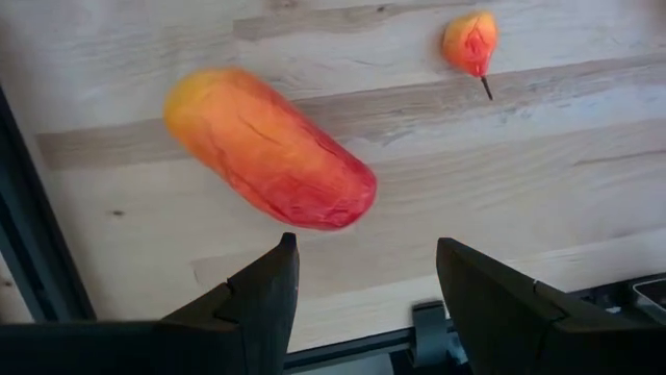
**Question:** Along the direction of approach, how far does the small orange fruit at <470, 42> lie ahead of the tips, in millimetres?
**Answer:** That'd be 103 millimetres.

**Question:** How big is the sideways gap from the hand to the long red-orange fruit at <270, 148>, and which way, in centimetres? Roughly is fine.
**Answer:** 4 centimetres left, more or less.

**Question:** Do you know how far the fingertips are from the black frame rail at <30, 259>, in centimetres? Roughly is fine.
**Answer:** Close to 19 centimetres.

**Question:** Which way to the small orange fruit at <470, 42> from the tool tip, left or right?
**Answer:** I'd say right.

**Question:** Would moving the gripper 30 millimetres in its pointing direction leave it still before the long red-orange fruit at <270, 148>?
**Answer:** Yes

